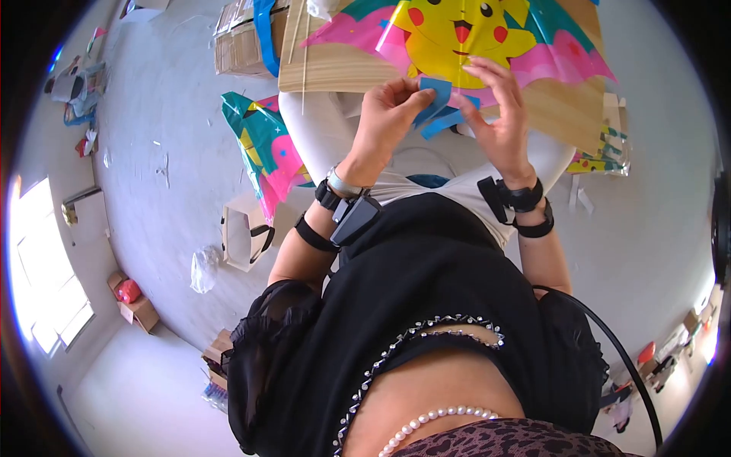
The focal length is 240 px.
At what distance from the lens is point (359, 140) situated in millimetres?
255

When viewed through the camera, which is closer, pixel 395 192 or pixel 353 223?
pixel 353 223

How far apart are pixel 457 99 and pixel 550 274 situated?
0.982ft

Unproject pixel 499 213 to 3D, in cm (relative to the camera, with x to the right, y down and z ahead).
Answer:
(19.0, -2.7, 31.6)

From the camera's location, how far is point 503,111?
0.208 m

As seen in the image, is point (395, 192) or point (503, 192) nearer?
point (503, 192)

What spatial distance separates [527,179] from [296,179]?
27.07 inches

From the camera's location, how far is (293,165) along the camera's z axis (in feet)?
2.366

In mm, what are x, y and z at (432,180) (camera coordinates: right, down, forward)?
(143, -123, 551)

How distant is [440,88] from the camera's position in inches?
9.70

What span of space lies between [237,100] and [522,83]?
86.8 centimetres

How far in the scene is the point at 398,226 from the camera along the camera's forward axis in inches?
14.64

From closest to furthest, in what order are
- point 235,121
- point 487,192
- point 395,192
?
point 487,192
point 395,192
point 235,121

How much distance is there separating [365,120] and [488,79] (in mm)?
152

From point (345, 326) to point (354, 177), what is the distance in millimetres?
165

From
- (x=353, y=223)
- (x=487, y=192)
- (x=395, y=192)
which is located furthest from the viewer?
(x=395, y=192)

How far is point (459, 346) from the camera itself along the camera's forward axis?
0.164 m

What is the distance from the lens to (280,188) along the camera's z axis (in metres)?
0.778

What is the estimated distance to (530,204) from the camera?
267 millimetres

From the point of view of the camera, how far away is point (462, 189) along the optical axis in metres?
0.507

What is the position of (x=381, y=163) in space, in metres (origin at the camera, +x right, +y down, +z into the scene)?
(0.009, -0.083, 0.279)

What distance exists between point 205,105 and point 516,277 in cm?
161.3
